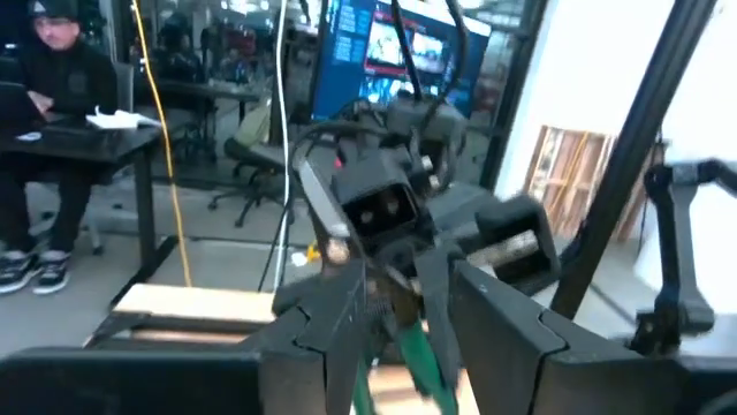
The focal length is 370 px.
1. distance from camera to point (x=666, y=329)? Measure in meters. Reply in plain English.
Point (x=666, y=329) is at a depth of 0.680 meters.
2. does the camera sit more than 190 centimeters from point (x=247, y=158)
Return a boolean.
true
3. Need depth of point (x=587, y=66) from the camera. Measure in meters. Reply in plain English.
The range from the camera to point (x=587, y=66) is 3.030 meters.
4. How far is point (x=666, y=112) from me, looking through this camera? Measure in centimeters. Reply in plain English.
From the lens, point (x=666, y=112) is about 49.0 centimeters away.
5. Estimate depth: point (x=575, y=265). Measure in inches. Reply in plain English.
The camera sees point (x=575, y=265) at a depth of 23.0 inches.
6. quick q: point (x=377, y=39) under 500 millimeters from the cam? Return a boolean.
false
